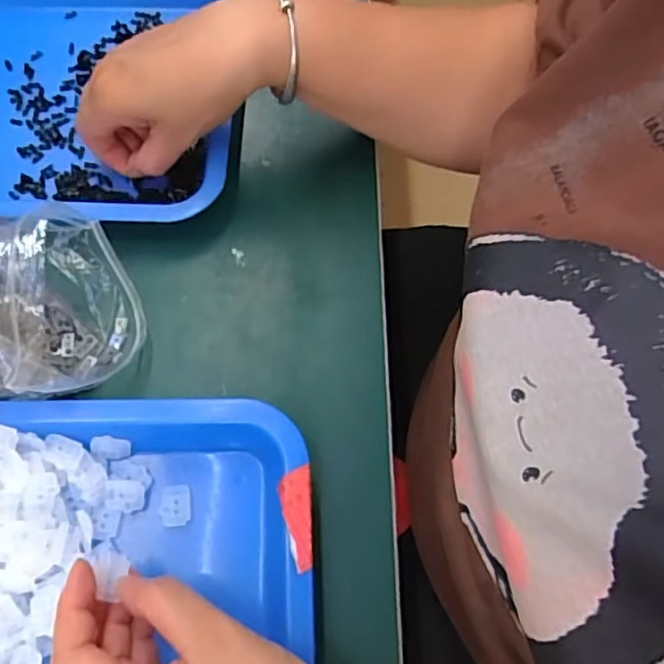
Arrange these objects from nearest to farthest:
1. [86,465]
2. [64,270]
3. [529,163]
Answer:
[529,163] < [86,465] < [64,270]

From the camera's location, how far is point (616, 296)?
0.256 meters

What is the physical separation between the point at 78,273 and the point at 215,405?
0.416 feet

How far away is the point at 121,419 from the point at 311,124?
0.250 m

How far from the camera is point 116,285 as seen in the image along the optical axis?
37.9 cm

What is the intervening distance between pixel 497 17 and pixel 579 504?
29.4 cm

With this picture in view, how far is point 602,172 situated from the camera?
273 millimetres

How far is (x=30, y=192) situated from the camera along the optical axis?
0.411m

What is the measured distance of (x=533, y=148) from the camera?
0.968ft

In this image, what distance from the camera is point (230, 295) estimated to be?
391 mm

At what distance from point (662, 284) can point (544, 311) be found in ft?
0.144

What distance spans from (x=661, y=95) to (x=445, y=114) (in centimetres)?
14.5

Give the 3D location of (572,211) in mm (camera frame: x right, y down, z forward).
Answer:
(100, -51, 275)

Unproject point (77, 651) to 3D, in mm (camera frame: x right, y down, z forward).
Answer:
(-103, 129, 245)

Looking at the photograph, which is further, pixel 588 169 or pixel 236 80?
pixel 236 80

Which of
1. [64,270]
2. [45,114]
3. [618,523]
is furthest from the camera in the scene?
[45,114]

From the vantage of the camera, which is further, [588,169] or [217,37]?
[217,37]

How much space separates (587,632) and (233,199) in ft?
1.011

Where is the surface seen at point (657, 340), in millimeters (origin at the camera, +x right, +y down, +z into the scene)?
(119, 3, 246)

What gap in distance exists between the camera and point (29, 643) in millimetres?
300

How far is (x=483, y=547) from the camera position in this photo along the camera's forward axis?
327mm

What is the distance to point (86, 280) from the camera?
1.233ft
